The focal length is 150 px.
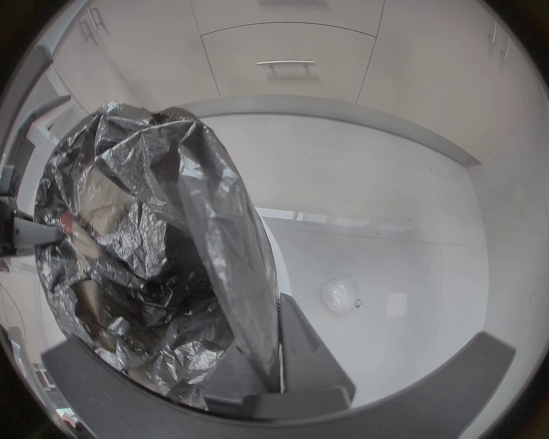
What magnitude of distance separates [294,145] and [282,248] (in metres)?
0.331

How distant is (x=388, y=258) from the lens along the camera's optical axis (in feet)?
1.046

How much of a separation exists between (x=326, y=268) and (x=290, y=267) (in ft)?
0.279

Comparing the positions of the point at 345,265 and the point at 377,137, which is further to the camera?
the point at 377,137

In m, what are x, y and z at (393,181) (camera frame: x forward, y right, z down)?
(0.390, 0.387, -0.123)

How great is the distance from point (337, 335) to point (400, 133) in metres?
0.754

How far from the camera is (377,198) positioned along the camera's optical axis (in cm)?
37.4

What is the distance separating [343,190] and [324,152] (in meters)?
0.144

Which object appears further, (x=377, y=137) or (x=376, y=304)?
(x=377, y=137)

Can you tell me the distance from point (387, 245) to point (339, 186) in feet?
0.680

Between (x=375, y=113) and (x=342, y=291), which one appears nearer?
(x=342, y=291)

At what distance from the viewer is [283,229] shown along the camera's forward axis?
362 millimetres

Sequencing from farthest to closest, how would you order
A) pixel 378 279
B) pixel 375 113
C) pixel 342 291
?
pixel 375 113, pixel 378 279, pixel 342 291

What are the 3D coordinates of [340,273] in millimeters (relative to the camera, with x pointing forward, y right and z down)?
(319, 157, 127)

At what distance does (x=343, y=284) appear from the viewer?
26.2 centimetres

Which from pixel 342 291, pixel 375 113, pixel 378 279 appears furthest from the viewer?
pixel 375 113

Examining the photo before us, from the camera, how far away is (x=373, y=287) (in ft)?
0.986

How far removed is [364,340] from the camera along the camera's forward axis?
25.9cm

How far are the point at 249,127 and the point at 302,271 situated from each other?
512mm

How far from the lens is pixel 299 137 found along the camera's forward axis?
461 mm

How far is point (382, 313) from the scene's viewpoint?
276 mm

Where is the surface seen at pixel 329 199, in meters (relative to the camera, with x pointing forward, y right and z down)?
(0.380, 0.148, -0.052)

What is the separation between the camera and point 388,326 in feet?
0.860
